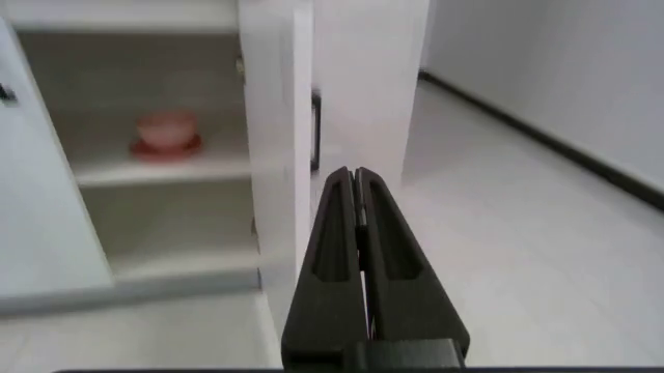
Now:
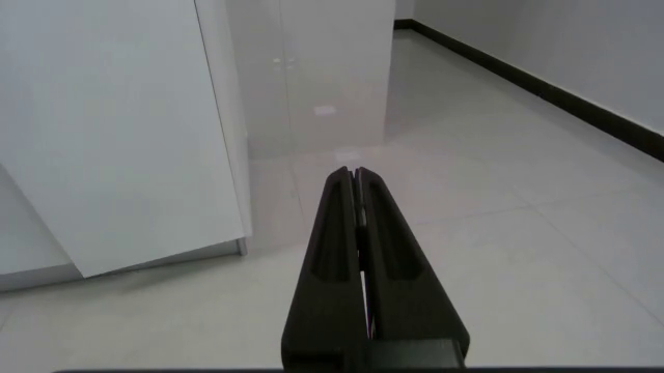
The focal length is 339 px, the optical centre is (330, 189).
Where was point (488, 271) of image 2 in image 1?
[507, 325]
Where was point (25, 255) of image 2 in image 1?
[54, 274]
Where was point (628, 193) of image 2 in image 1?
[644, 254]
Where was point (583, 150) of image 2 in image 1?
[596, 208]
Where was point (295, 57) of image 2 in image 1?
[324, 101]
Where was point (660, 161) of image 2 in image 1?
out of view
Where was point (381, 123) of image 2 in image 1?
[399, 168]
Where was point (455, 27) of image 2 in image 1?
[469, 81]
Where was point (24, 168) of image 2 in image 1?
[73, 191]
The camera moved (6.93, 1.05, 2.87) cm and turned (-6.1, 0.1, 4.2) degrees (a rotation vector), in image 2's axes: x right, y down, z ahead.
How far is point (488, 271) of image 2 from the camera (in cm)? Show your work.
In image 1: (507, 325)
Lens distortion: small
Without the rotation = (507, 325) rotated by (6.1, -0.1, -4.2) degrees = (508, 272)
Disparity in x = 508 - 488 = 20 px
Pixels from centre = 508 - 330 = 178 px
Depth = (focal length * move right - pixels from centre * move ahead) / disparity = (339 * 6.93 - 178 * 2.87) / 20 = (2349.27 - 510.86) / 20 = 1838.41 / 20 = 91.9 cm
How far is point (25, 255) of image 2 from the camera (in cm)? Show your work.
In image 1: (54, 274)
Lens distortion: small
Without the rotation = (54, 274) rotated by (6.1, -0.1, -4.2) degrees = (65, 256)
Disparity in x = 65 - 25 = 40 px
Pixels from centre = 65 - 330 = -265 px
Depth = (focal length * move right - pixels from centre * move ahead) / disparity = (339 * 6.93 - (-265) * 2.87) / 40 = (2349.27 - (-760.55)) / 40 = 3109.82 / 40 = 77.7 cm
